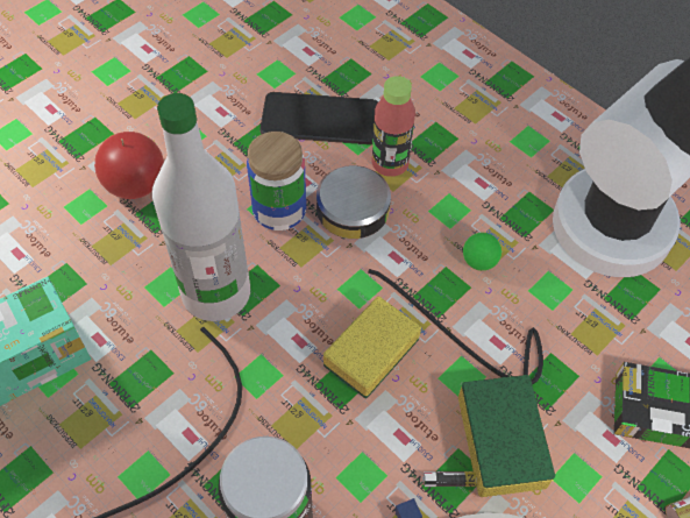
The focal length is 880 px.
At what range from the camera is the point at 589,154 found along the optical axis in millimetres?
884

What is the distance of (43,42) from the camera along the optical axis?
116.1cm

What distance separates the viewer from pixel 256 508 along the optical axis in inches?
28.24

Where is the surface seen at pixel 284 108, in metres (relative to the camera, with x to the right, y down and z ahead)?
(-0.075, -0.187, 1.098)

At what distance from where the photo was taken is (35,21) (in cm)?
118.1

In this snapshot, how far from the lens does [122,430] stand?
884mm

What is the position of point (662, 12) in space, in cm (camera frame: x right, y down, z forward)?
(91.4, -70.9, 252.1)

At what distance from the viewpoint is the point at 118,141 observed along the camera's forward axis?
0.986 m

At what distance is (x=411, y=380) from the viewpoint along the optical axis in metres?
0.917

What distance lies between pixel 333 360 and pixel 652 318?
0.356 metres

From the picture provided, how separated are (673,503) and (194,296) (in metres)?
0.511

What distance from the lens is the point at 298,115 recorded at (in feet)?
3.584

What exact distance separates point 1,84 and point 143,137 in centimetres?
25.7

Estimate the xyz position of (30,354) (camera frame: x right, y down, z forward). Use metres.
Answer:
(-0.304, 0.092, 0.854)

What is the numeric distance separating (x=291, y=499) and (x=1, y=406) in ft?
1.158

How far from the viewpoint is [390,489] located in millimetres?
857
